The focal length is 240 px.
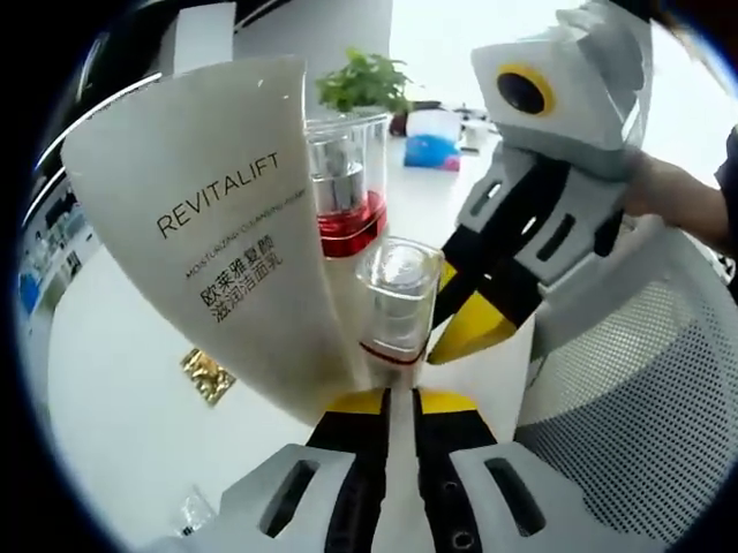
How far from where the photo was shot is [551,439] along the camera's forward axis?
0.14m

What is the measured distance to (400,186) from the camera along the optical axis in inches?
16.95

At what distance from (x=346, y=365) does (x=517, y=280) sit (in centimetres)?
8.5

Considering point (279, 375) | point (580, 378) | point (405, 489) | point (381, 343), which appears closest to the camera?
point (279, 375)

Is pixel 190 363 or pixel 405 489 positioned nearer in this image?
pixel 405 489

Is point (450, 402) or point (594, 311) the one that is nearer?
point (450, 402)

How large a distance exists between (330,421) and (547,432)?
187 mm

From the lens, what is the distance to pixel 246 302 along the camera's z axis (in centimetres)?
5.0

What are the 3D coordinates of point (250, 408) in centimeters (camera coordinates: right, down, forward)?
(-11.0, 9.6, 14.7)

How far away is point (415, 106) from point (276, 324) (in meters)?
1.00

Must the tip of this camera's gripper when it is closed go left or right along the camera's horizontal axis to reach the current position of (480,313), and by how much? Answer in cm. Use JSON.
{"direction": "right", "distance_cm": 4.1}

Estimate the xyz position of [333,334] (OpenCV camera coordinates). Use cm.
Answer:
(-2.3, 1.9, 8.9)

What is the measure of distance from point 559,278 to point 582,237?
21mm

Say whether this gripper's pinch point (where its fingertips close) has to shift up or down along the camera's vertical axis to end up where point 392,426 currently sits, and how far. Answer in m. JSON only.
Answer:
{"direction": "down", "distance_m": 0.048}

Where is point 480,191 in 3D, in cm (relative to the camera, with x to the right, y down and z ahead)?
(5.0, -5.3, 12.7)

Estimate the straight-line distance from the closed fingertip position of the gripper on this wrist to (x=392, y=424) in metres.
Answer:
0.05

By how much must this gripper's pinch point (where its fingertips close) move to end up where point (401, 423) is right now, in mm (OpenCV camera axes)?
(8, 46, 26)

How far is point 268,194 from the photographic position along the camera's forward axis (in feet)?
0.16

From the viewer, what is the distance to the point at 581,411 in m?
0.14

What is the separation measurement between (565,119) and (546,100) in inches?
0.42

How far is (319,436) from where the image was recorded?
70 mm

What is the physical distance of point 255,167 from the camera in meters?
0.04

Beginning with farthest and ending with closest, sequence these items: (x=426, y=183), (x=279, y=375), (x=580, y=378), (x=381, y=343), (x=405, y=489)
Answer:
(x=426, y=183)
(x=580, y=378)
(x=405, y=489)
(x=381, y=343)
(x=279, y=375)

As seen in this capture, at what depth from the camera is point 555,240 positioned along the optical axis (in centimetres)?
8.8

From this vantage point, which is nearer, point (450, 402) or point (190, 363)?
point (450, 402)

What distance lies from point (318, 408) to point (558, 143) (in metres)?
0.16

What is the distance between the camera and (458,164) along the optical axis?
19.59 inches
